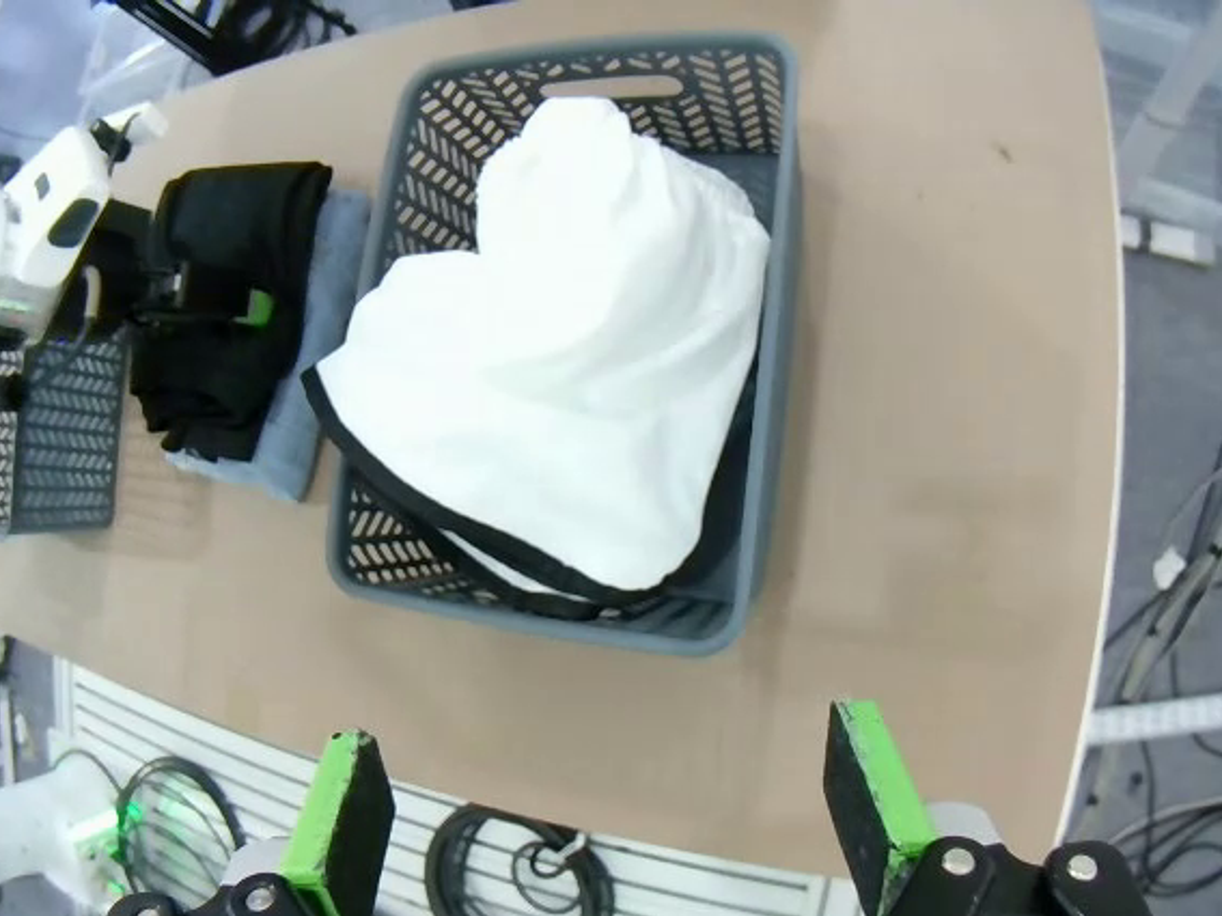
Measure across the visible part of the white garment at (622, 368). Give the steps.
Actual span ≈ 16.5 cm
Edges: (446, 252), (725, 436)
Span in the image = sqrt((725 - 446)^2 + (436 - 252)^2) = 334 px
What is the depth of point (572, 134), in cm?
33.1
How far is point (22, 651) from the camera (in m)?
1.920
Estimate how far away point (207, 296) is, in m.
0.419
